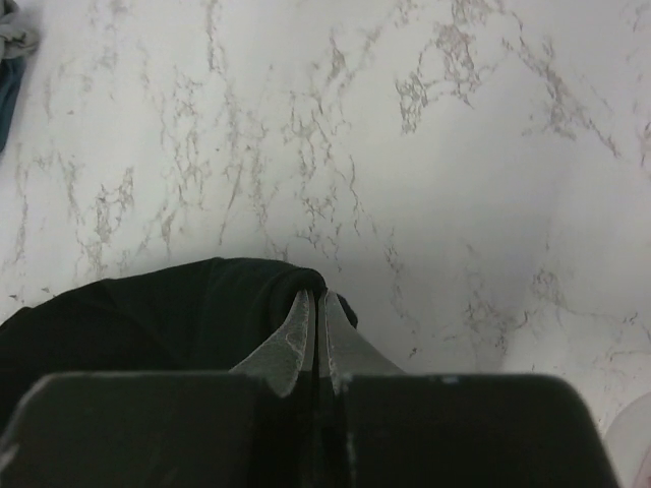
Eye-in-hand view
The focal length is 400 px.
Prompt: Between the spot at (214, 337) and the spot at (577, 305), which is further from where the shot was taken? Answer in a sentence.
Response: For the spot at (577, 305) versus the spot at (214, 337), the deeper object is the spot at (214, 337).

Prompt: Between the spot at (299, 305) and the spot at (95, 28), which is further from where the shot was taken? Answer in a sentence.
Response: For the spot at (95, 28) versus the spot at (299, 305), the deeper object is the spot at (95, 28).

Prompt: Judging from the image, how far is the spot at (95, 28) from the spot at (224, 159)? Answer in a sentence.
Response: Measured in 3D, the distance from the spot at (95, 28) to the spot at (224, 159) is 30.2 cm.

Prompt: I'd like the distance from the camera to the spot at (181, 160). Answer in a sentence.
Response: From the lens, the spot at (181, 160) is about 41.6 cm away.

Prompt: What distance separates the spot at (57, 330) from the camera? Answer in a sentence.
Response: The depth of the spot at (57, 330) is 38.9 cm.

Prompt: How far into the scene is the spot at (224, 159), counting from the camera? Answer in a sentence.
Response: In this image, the depth of the spot at (224, 159) is roughly 39.2 cm.

